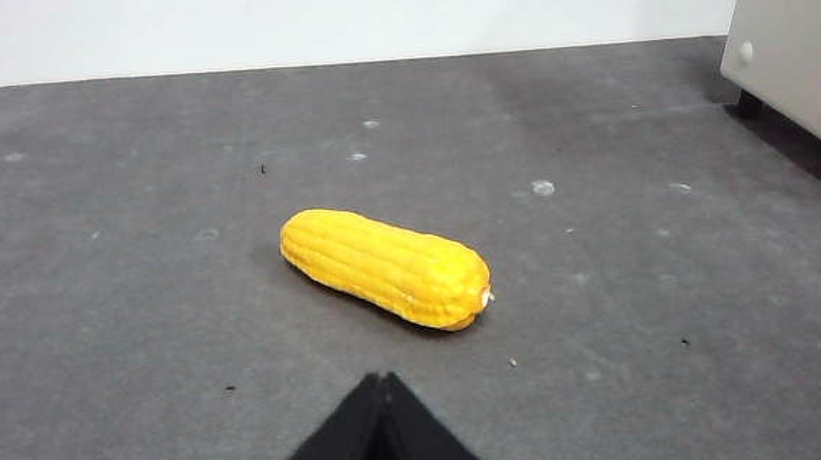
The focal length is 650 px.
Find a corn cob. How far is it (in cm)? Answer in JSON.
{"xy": [386, 266], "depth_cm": 32.1}
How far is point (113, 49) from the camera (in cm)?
70.6
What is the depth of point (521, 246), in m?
0.39
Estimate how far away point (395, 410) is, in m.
0.11
